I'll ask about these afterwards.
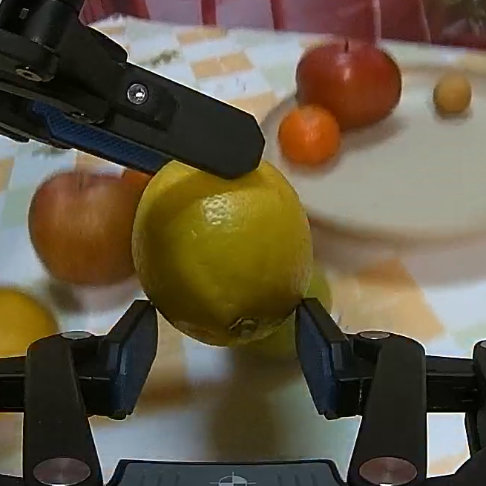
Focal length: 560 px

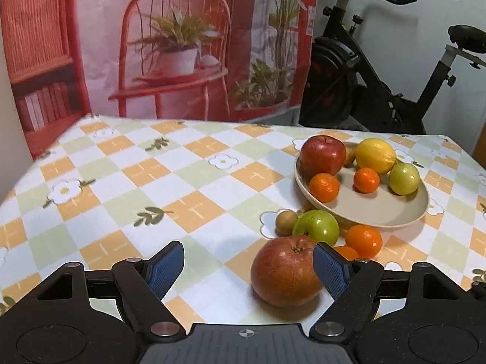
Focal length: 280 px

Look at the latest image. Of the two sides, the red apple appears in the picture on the right.
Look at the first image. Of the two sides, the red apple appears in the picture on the right.
